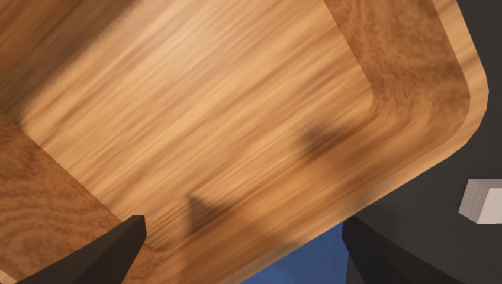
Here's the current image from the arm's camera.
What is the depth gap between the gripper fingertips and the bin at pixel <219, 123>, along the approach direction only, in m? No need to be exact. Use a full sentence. Depth-wise, along the approach, the bin at pixel <219, 123> lies in front of the fingers by 0.04 m.
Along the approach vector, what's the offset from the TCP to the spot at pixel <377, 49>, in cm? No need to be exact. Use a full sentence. Along the tool axis, the spot at pixel <377, 49> sits beyond the tool tip by 2 cm.
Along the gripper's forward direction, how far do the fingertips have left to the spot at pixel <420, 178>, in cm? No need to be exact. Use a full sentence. Along the tool axis, the spot at pixel <420, 178> sits beyond the tool tip by 5 cm.
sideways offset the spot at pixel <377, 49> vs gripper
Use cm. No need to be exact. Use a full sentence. Measured sideways from the fingers, the position of the spot at pixel <377, 49> is 7 cm to the right.
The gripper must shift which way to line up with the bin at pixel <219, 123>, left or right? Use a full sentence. The bin at pixel <219, 123> is positioned to the gripper's left.
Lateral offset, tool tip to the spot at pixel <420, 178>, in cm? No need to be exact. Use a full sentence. The left/right gap between the gripper fingers and the spot at pixel <420, 178> measures 13 cm to the right.
